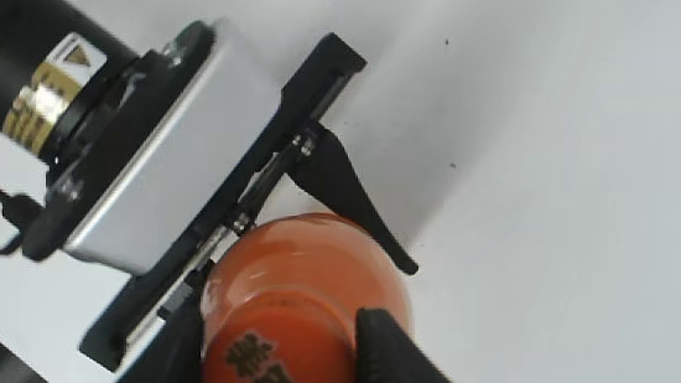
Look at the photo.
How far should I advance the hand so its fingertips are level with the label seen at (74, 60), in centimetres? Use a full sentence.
Projected onto the approach axis, the distance from the fingertips to the label seen at (74, 60) comes to 12.5 centimetres.
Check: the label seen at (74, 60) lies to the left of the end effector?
yes
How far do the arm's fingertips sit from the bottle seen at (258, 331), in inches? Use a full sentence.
The straight-line distance between the gripper tips and the bottle seen at (258, 331) is 0.5 inches.
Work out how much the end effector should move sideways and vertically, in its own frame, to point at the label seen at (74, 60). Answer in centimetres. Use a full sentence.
The alignment correction needed for the label seen at (74, 60) in gripper coordinates is 7.1 centimetres to the left and 3.8 centimetres up.
